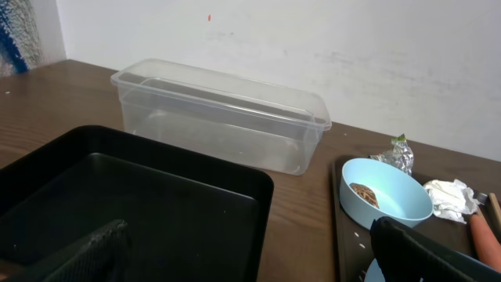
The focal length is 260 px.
Operator: relative position of the carrot wrt fingertips in gripper coords
[A] left by 11.5 in, then down by 7.2 in, then forward by 6.0 in [B] right by 11.5 in, then up by 7.2 in, then forward by 6.0 in [C] left by 11.5 in, then up by 7.2 in, then forward by 6.0 in [D] right by 11.5 in, then down by 7.2 in, then forward by 6.0 in
Robot: D
Operator: Should the TCP slide left or right to align with the small light blue dish seen at 404,200?
[A] left [B] right
Robot: B
Operator: Quick one: fingertip distance to the brown serving tray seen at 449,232?
[A] 38.8 in [B] 24.3 in [C] 61.8 in [D] 15.3 in
Robot: D
Operator: gripper pushed 10 in where it points... still short of the small light blue dish seen at 404,200?
[A] Yes [B] No
Robot: B
